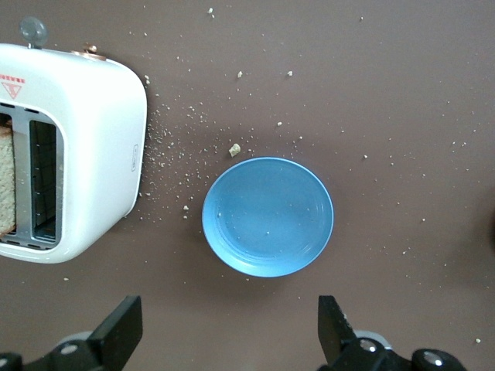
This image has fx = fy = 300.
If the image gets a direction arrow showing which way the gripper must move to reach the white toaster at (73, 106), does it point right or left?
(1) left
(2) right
1
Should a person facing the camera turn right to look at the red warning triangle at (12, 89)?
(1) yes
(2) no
1
